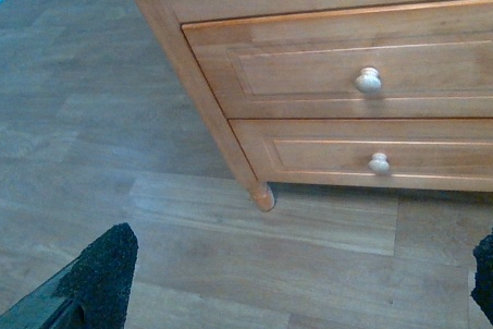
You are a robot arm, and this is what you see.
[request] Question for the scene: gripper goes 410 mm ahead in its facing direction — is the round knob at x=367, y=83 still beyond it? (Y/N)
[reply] N
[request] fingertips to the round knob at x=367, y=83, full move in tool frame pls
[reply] 9.4 cm to the right; 9.5 cm down; 32.3 cm forward
